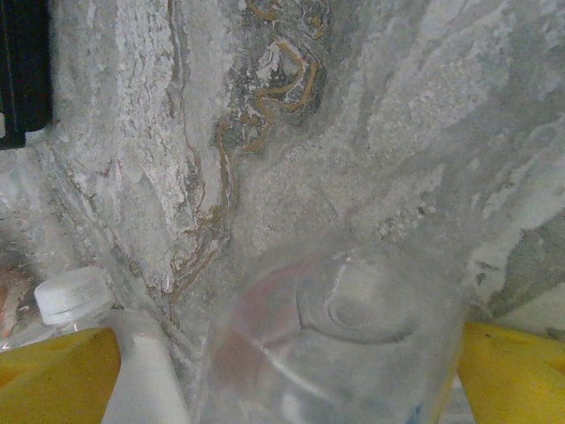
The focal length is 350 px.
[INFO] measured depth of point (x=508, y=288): 8.6 centimeters
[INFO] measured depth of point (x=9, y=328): 25.0 centimeters
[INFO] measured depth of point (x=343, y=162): 10.1 centimeters
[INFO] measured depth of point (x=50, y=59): 17.3 centimeters
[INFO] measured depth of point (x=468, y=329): 8.8 centimeters
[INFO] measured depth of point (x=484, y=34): 7.4 centimeters
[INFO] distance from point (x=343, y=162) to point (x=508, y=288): 5.4 centimeters
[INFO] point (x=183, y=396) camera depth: 19.3 centimeters
